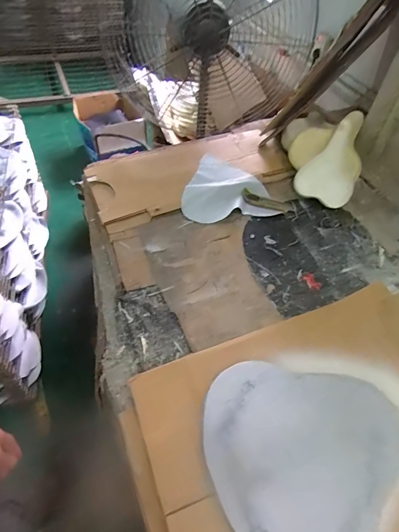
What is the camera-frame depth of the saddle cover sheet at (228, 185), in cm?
102.5
